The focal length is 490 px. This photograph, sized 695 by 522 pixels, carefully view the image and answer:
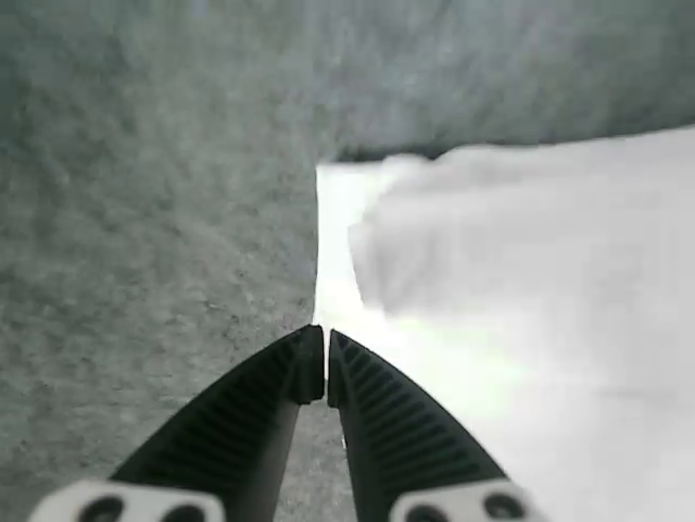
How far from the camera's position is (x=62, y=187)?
0.14 m

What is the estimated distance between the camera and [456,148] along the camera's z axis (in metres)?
0.14

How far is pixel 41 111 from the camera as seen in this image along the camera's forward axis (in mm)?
132

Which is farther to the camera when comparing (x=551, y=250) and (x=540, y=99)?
(x=551, y=250)

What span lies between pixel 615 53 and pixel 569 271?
0.06 metres

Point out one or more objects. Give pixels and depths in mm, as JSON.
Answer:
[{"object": "white shirt", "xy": [521, 327], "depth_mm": 162}]

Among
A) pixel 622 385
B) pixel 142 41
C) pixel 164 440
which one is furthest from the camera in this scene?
pixel 622 385

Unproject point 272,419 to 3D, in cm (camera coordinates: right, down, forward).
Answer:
(-1.7, 3.2, 9.8)

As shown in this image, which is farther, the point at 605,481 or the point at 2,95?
the point at 605,481

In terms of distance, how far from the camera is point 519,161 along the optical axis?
138 millimetres

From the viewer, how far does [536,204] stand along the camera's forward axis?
0.14m

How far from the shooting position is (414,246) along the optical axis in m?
0.15

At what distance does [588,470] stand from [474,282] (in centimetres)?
9.6

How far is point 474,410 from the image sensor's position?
0.581ft

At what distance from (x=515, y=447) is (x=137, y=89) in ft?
0.57

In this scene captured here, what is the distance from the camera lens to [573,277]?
0.505ft

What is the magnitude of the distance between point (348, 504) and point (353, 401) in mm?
115

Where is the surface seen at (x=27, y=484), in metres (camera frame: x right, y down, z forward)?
(-0.133, 0.089, 0.195)
